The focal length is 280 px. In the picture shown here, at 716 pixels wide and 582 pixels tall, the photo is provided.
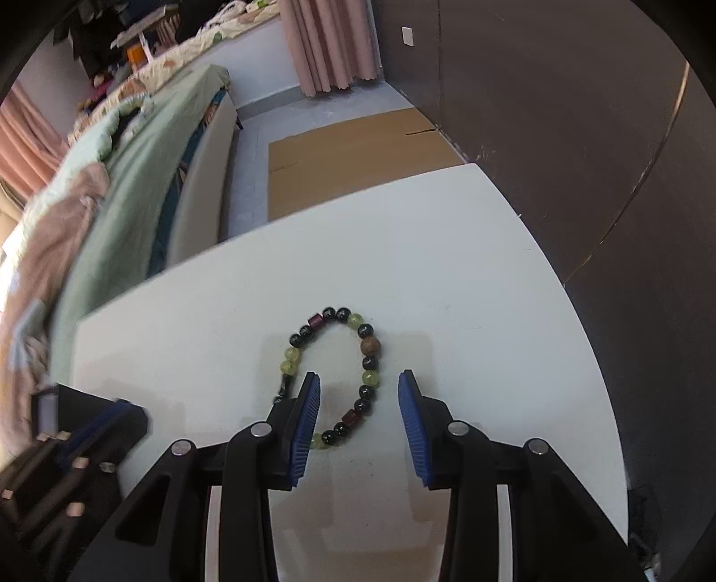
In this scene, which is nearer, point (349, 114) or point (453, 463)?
point (453, 463)

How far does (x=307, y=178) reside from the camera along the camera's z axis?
0.875 meters

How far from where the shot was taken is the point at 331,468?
117mm

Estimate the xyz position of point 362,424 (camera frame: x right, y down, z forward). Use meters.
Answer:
(0.002, 0.056, 0.124)

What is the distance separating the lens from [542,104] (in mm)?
355

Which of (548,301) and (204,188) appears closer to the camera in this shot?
(548,301)

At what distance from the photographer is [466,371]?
0.125m

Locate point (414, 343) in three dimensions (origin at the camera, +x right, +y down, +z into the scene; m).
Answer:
(0.028, 0.018, 0.135)

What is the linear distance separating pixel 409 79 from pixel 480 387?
1314 mm

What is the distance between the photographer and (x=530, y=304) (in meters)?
0.129

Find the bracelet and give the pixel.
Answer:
[334,372]

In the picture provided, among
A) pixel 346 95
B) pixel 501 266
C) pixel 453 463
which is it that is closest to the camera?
pixel 453 463

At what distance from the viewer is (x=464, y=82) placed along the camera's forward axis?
568 mm

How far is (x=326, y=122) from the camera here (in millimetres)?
1037

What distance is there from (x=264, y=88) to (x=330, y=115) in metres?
0.494

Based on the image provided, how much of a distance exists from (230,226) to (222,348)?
0.833 metres

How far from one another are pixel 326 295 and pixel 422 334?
0.057m

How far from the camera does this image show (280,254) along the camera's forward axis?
17.3 cm
